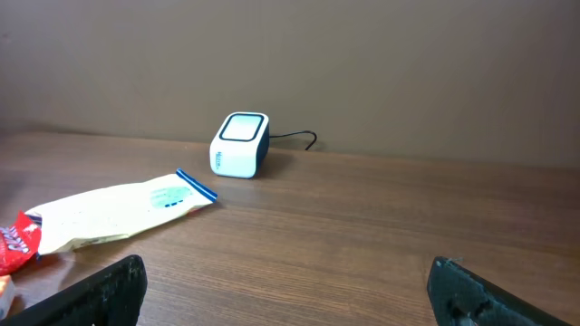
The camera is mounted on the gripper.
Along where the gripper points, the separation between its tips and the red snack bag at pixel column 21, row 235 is 8.5 inches.
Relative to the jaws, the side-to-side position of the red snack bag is 13.1 inches to the left.
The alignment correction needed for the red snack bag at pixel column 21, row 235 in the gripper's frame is 13.1 inches to the left and 6.4 inches down.
